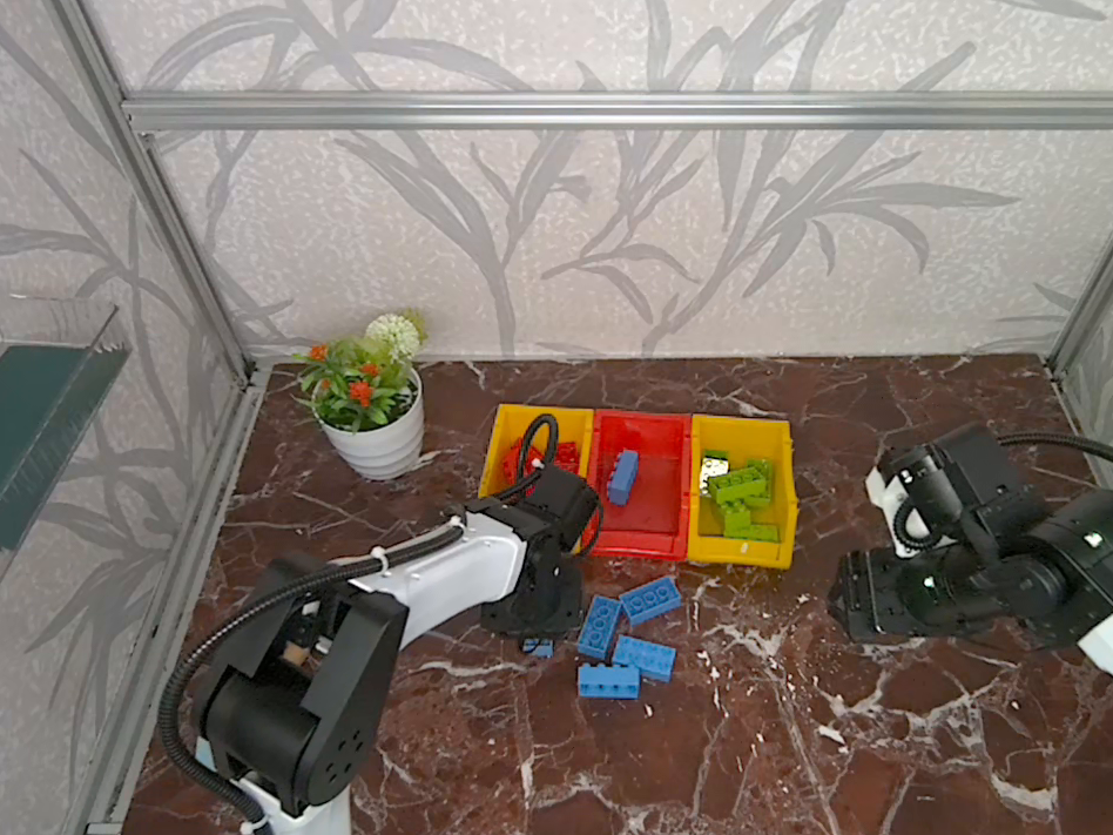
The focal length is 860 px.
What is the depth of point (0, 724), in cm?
80.5
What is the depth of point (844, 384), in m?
1.21
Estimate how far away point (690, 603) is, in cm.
99.3
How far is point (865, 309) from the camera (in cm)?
121.9
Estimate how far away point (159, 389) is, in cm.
108.1
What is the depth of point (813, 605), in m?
0.99
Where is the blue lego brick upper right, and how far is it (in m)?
(654, 600), 0.967 m
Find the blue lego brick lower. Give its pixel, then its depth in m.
(597, 681), 0.904 m
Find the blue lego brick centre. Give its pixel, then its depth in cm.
(653, 660), 93.3 cm
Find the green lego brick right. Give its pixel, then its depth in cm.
(739, 525), 102.8 cm
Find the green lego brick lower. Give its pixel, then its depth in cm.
(742, 491), 104.3 cm
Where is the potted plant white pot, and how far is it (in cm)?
(365, 394), 98.6 cm
